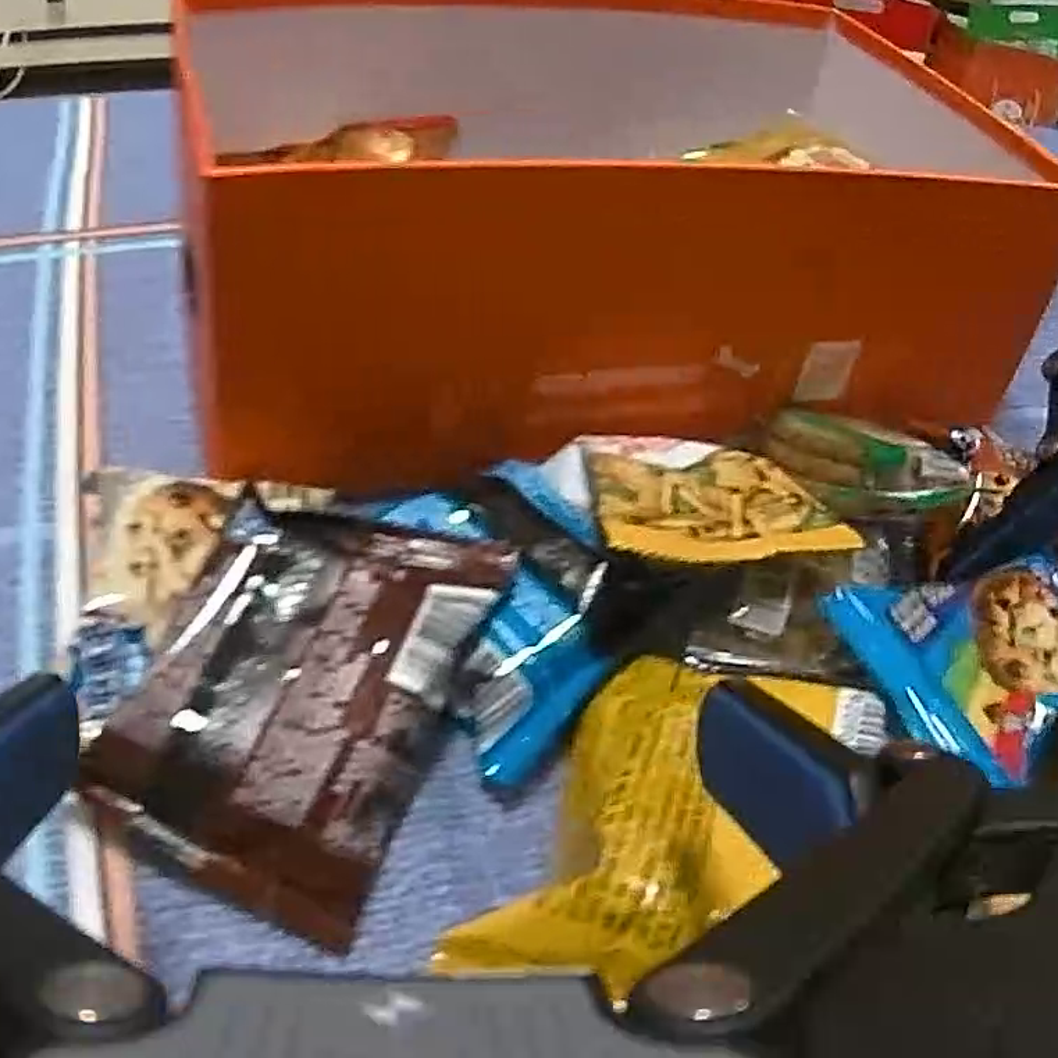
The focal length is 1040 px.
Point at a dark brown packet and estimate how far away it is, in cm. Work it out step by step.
Position in the image: (264, 759)
Edges: (174, 640), (428, 753)
Size in pixels = √((428 - 174)² + (753 - 640)²) = 278 px
True size ≈ 5.9 cm
Distance from the camera = focal length × true size / size in pixels = 1040 × 5.9 / 278 = 22.1 cm
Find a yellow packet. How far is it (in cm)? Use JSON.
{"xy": [727, 508], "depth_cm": 25.4}
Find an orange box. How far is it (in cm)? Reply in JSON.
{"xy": [426, 320], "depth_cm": 25.8}
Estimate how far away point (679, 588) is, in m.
0.242
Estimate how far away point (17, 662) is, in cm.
24.3
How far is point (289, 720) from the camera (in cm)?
20.7
